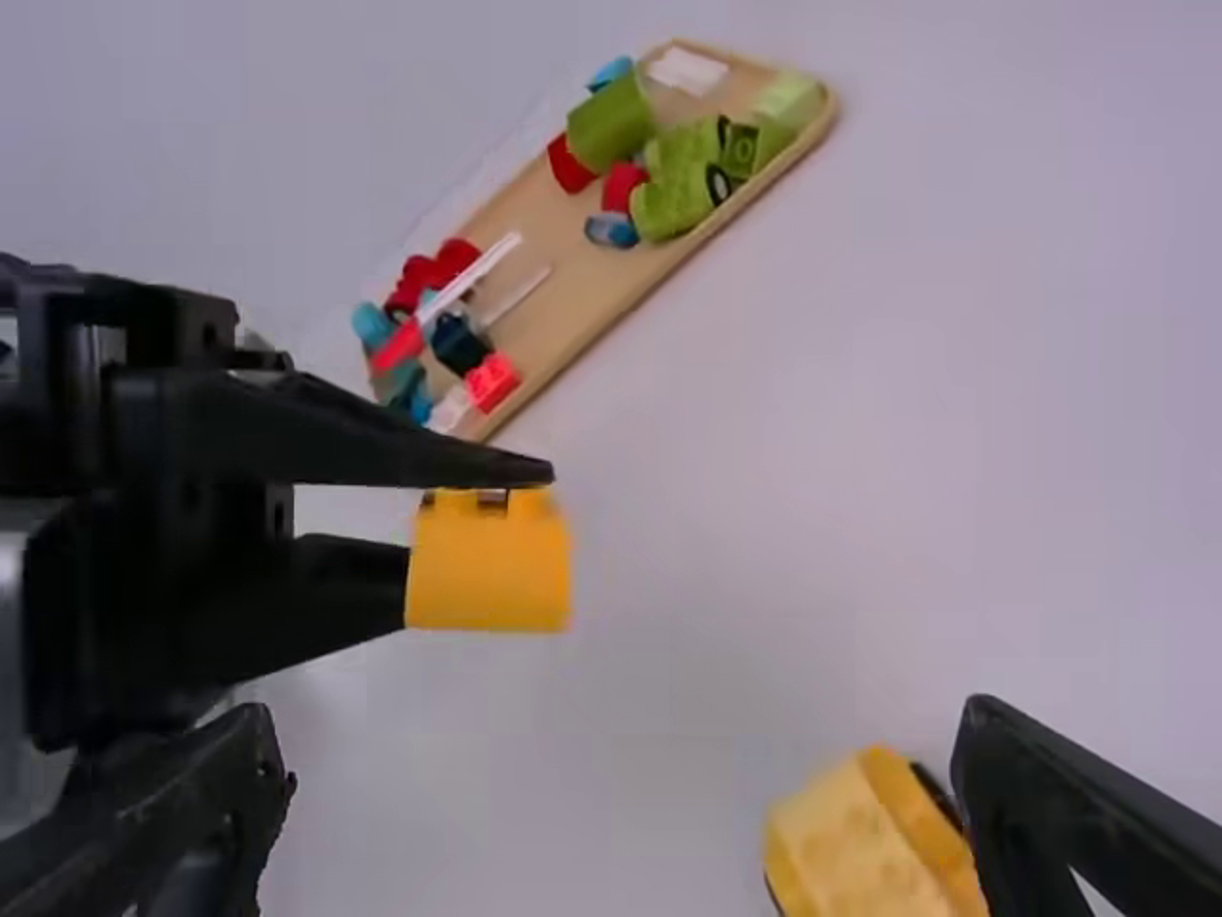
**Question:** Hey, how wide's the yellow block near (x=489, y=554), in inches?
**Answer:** About 1.2 in.

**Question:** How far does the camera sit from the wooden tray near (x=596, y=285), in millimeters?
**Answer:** About 512 mm.

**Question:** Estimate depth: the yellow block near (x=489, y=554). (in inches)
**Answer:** About 5.8 in.

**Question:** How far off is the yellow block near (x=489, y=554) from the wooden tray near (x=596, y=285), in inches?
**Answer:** About 15.4 in.

